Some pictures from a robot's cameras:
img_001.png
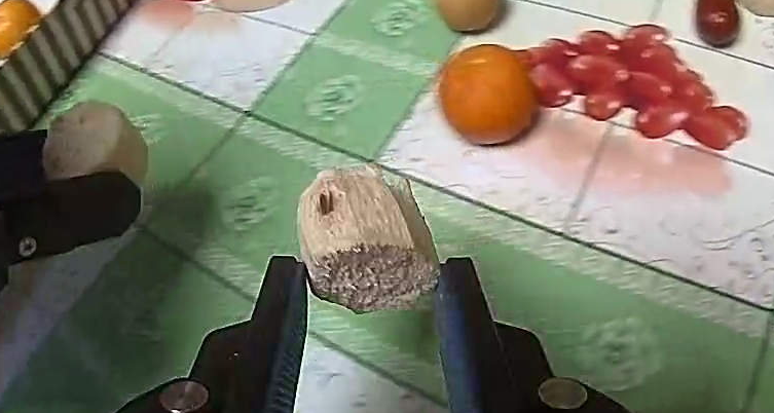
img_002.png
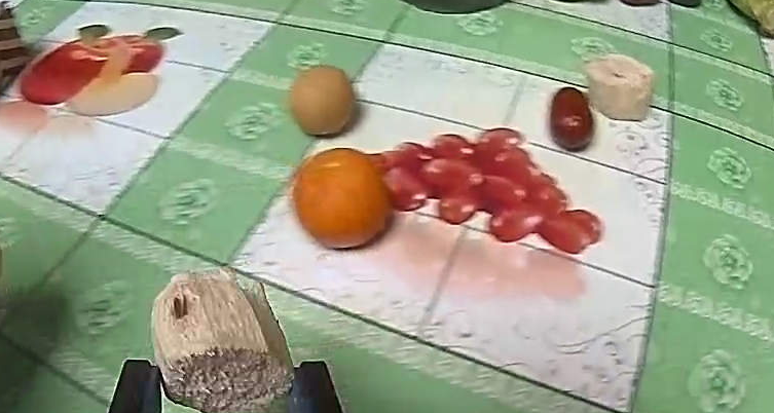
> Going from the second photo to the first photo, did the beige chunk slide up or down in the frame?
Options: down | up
up
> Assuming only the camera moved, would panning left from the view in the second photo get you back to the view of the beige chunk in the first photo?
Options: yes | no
yes
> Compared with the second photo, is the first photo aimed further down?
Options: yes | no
yes
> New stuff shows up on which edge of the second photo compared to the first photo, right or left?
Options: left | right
right
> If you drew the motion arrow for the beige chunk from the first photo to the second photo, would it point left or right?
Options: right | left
left
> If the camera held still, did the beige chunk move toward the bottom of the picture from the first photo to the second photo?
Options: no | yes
yes
